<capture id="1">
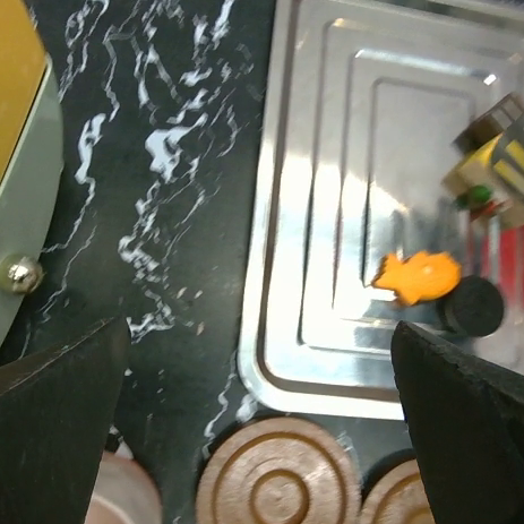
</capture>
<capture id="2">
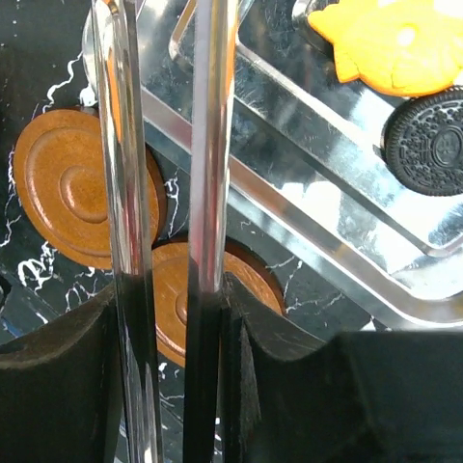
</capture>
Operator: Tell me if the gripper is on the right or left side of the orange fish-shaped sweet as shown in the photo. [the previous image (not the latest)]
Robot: left
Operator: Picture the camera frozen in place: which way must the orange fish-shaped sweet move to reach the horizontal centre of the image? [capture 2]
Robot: left
